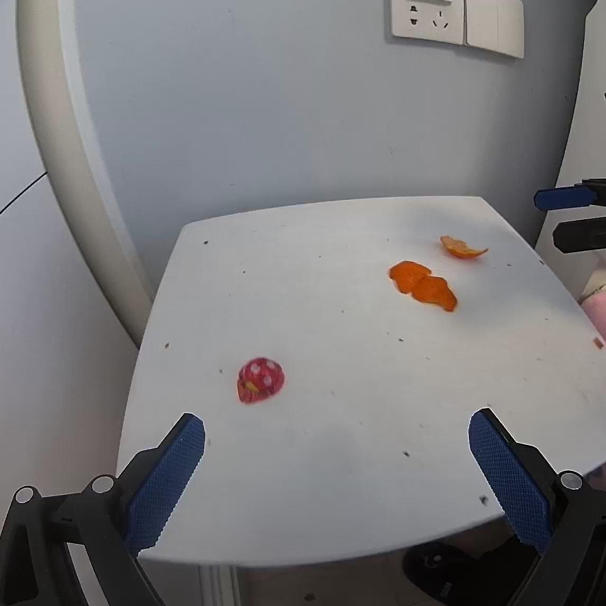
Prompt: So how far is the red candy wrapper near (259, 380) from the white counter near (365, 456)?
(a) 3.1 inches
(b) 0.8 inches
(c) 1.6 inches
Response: a

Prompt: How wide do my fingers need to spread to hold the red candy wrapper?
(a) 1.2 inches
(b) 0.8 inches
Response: a

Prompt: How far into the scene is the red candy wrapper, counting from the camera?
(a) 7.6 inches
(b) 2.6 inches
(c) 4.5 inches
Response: a

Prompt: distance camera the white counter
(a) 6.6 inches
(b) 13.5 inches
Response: a

